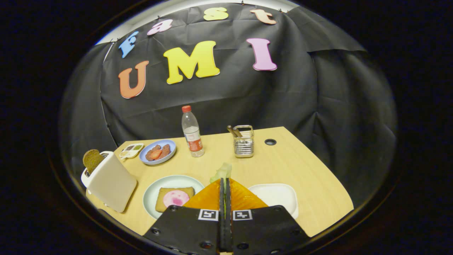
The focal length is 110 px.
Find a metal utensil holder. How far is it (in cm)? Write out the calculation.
Position in the image: (242, 142)
Endpoints: (233, 141), (253, 141)
Apparent span = 253 - 233 = 20 px
Real span ≈ 7.6 cm
Depth = focal length * real span / apparent span = 110 * 7.6 / 20 = 41.8 cm
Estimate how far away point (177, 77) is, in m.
0.614
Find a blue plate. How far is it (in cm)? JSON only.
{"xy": [162, 142], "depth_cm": 55.1}
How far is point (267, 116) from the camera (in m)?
0.790
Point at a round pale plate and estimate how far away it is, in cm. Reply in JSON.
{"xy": [173, 181], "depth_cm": 29.8}
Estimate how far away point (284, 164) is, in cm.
35.8
